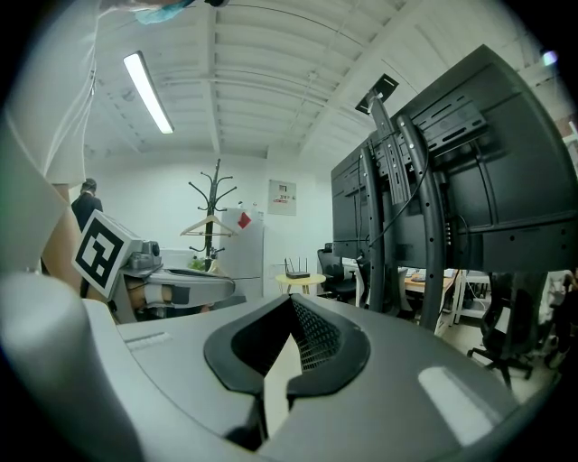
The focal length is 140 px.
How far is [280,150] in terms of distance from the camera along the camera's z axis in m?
2.269

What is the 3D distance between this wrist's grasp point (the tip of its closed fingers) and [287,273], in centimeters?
147.7

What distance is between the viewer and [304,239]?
2.207 metres

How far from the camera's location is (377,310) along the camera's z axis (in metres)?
0.398

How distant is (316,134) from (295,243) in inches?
67.33

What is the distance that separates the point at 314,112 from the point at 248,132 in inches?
42.79

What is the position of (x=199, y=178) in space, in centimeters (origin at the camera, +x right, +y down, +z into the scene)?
(-153.2, -85.5, 193.9)

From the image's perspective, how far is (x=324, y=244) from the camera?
233.9 centimetres

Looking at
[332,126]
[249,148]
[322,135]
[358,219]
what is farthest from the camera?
[249,148]

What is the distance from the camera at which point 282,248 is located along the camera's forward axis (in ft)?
6.767

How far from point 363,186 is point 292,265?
1.734 m

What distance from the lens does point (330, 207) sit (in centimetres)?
249.2

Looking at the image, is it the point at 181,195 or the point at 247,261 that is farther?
the point at 181,195

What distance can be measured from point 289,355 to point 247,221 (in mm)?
1509

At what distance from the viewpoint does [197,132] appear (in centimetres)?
169.5

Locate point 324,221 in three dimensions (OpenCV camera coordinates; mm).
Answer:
(597, -142, 2388)

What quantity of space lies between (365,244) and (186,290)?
27.27 inches

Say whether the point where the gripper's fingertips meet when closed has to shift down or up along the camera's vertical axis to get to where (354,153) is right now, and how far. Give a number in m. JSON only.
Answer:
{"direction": "up", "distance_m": 0.529}

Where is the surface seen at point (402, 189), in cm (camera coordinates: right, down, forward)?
(36.6, -13.3, 36.7)

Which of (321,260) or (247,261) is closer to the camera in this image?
(247,261)

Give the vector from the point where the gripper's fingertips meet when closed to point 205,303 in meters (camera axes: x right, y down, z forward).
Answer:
(-0.090, 0.031, 0.022)

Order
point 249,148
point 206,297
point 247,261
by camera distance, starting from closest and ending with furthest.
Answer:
point 206,297
point 247,261
point 249,148

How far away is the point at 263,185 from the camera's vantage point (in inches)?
87.17

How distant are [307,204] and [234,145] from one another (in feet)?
5.746

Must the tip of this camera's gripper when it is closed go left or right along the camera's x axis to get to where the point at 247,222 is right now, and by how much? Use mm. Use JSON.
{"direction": "left", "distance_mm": 522}

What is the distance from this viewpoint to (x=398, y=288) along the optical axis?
0.874 meters
